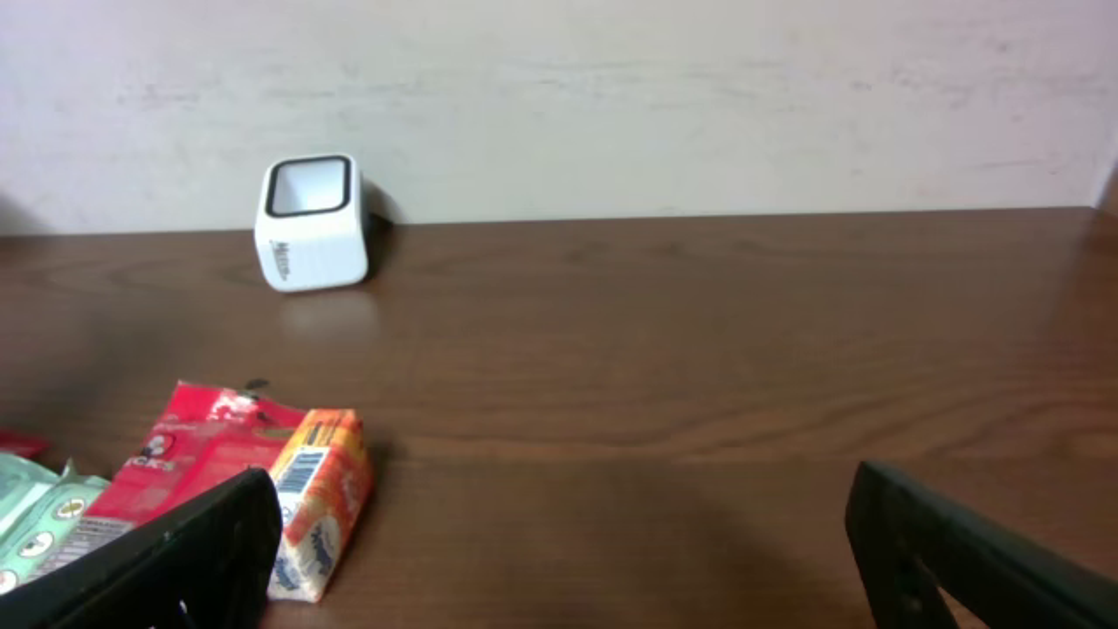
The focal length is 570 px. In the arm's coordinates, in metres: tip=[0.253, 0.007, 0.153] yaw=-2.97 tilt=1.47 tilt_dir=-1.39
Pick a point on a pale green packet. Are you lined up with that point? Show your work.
Pale green packet: at (37, 532)
Spot straight below the gripper: below the image
Gap right in the image ≈ -0.248 m
Gap up in the image ≈ 0.108 m
Image right, in the arm's axes = (cos(yaw), sin(yaw)) = (cos(-2.97), sin(-2.97)) = (-0.985, -0.171)
Image up, in the arm's axes = (-sin(yaw), cos(yaw)) = (0.171, -0.985)
Move = gap right × image right + gap up × image up = -0.248 × (-0.985, -0.171) + 0.108 × (0.171, -0.985) = (0.263, -0.064) m
New position = tip + move = (0.253, 0.007) + (0.263, -0.064) = (0.516, -0.057) m
Distance to move = √(0.263² + (-0.064)²) = 0.271 m
Lined up (within 0.02 m)? 0.271 ≥ 0.02, so no
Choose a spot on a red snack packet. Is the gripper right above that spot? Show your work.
Red snack packet: at (219, 435)
Spot straight below the gripper: below the image
Gap right in the image ≈ -0.186 m
Gap up in the image ≈ 0.158 m
Image right, in the arm's axes = (cos(yaw), sin(yaw)) = (cos(-2.97), sin(-2.97)) = (-0.985, -0.171)
Image up, in the arm's axes = (-sin(yaw), cos(yaw)) = (0.171, -0.985)
Move = gap right × image right + gap up × image up = -0.186 × (-0.985, -0.171) + 0.158 × (0.171, -0.985) = (0.210, -0.124) m
New position = tip + move = (0.253, 0.007) + (0.210, -0.124) = (0.463, -0.117) m
Distance to move = √(0.210² + (-0.124)²) = 0.244 m
Lined up (within 0.02 m)? 0.244 ≥ 0.02, so no
